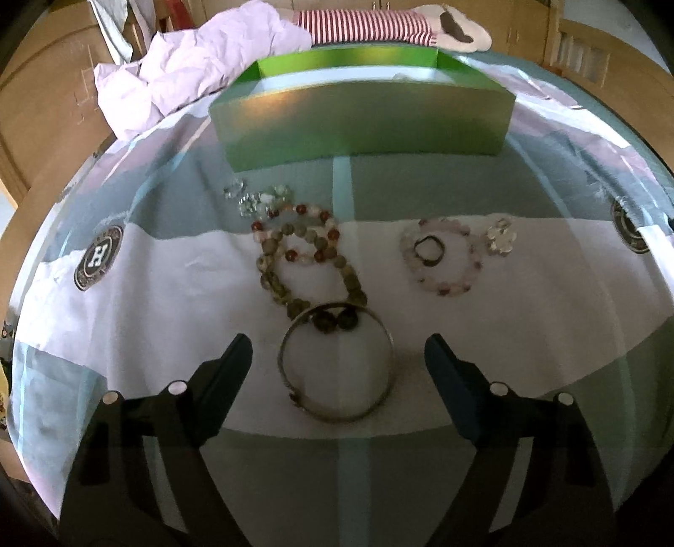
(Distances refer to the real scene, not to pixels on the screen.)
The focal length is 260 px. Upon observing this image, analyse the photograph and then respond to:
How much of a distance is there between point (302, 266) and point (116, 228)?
0.739ft

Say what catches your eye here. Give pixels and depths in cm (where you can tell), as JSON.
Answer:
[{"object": "pink bead bracelet", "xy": [442, 261]}, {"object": "striped sheet", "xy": [168, 294], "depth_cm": 14.9}, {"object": "metal bangle", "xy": [337, 361]}]

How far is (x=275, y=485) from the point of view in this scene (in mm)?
87

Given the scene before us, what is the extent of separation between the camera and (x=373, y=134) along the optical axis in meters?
0.20

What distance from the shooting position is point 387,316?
0.436 feet

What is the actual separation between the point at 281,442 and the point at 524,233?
206mm

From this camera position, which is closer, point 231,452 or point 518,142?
point 231,452

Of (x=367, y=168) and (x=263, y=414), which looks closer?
(x=263, y=414)

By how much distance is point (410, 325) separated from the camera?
0.13 meters

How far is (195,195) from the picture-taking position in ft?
0.67

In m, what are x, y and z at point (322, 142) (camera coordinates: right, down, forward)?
(-0.012, -0.107, 0.204)

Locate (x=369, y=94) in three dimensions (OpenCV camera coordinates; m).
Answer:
(0.025, -0.133, 0.166)

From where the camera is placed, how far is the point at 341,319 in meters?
0.13

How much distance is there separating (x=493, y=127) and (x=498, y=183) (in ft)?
0.19

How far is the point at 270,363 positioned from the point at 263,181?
0.15 metres

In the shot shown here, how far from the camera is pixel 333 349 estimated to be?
0.410 feet

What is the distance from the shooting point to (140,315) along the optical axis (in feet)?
0.45

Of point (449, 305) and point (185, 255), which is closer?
point (449, 305)
